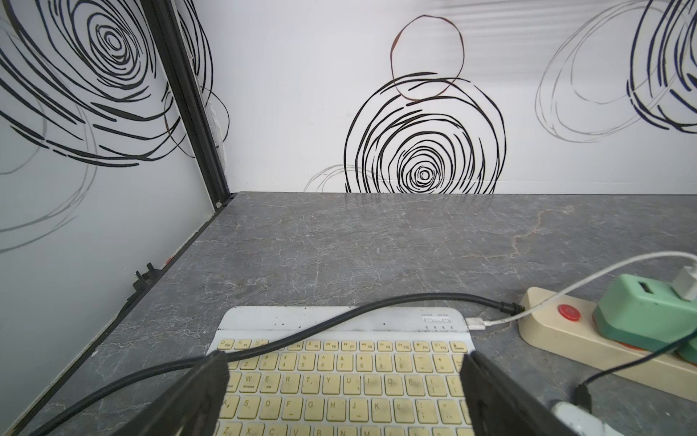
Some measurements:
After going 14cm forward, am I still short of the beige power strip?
no

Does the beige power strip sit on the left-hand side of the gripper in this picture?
no

